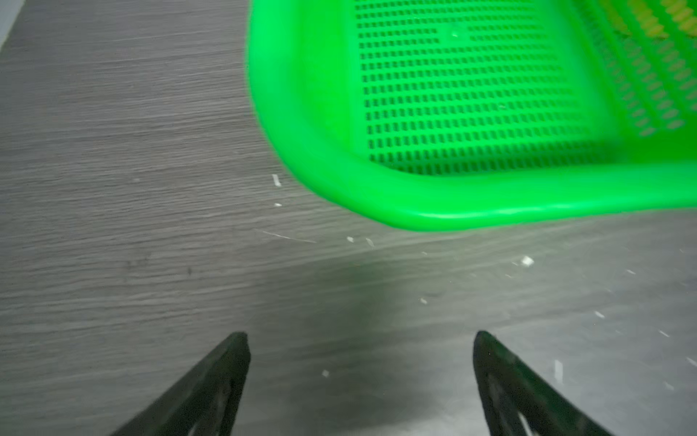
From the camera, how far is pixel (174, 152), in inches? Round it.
7 in
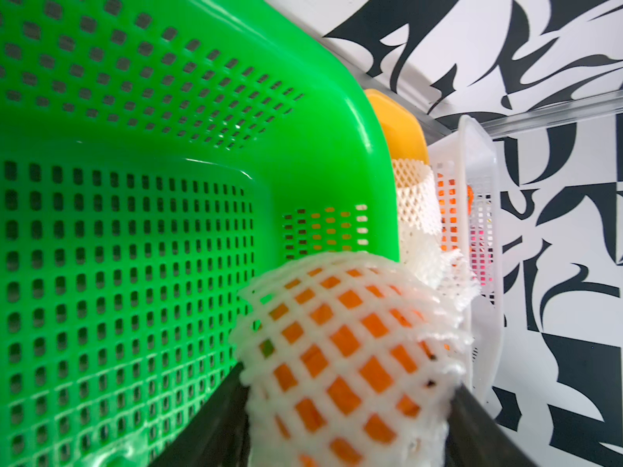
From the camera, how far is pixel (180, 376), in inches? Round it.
6 in
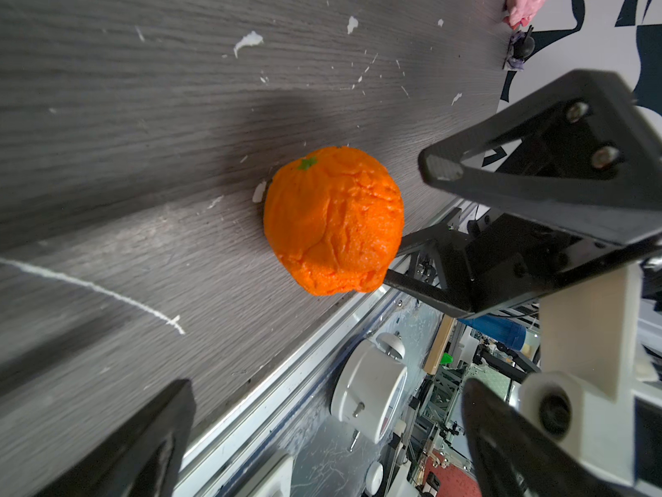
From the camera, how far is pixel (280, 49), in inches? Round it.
5 in
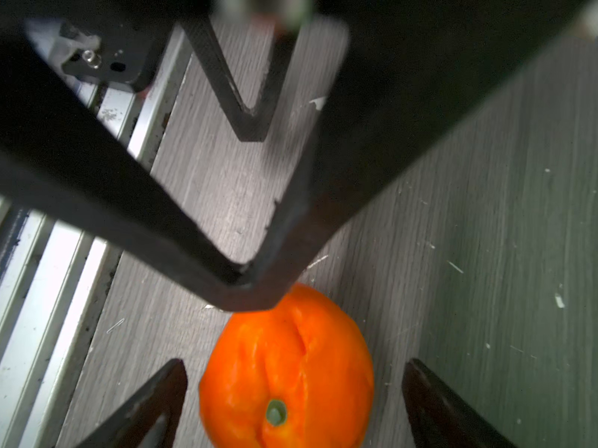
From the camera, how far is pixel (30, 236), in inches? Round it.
7 in
